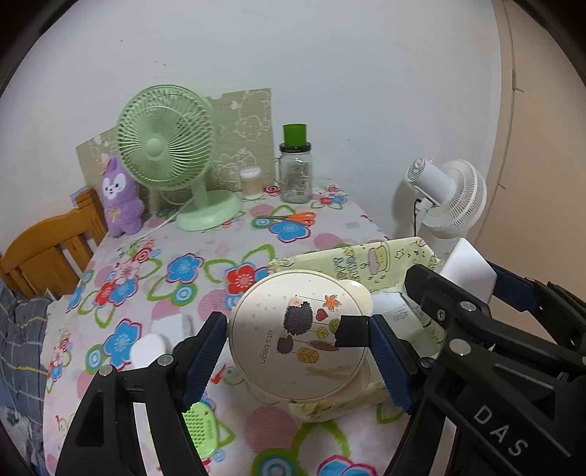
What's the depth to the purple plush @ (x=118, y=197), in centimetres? 42.4 centimetres
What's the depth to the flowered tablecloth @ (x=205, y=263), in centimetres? 38.4 centimetres
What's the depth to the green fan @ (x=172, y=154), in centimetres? 31.7 centimetres
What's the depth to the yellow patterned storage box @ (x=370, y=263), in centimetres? 26.0 centimetres
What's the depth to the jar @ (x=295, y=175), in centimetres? 48.6 centimetres
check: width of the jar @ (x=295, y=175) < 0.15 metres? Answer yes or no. yes
